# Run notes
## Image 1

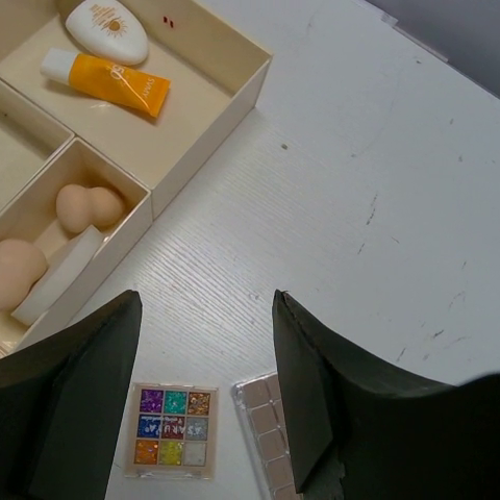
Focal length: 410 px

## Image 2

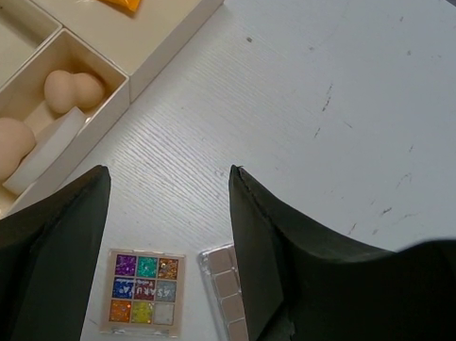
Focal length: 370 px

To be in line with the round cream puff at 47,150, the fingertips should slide 9.6 centimetres to the left.
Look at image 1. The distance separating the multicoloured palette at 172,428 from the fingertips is 21.7 centimetres.
